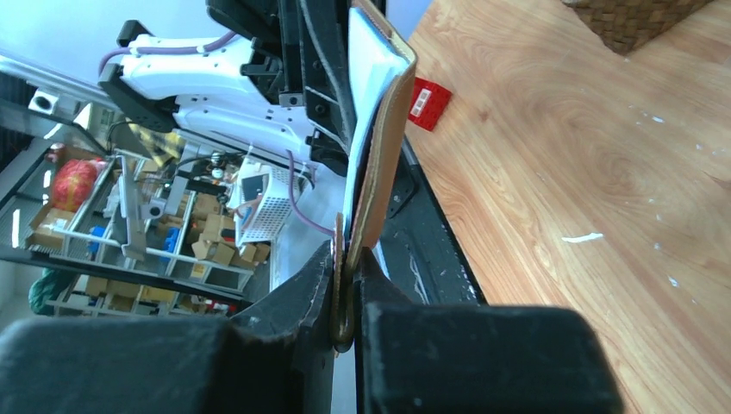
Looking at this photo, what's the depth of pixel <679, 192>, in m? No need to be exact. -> approximately 0.26 m
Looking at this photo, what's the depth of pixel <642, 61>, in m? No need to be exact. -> approximately 0.31 m
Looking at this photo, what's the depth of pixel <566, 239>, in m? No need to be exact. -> approximately 0.32 m
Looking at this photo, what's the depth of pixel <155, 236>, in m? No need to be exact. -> approximately 4.17 m
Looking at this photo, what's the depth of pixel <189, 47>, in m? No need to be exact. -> approximately 0.41 m
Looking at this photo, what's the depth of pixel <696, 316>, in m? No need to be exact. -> approximately 0.23 m
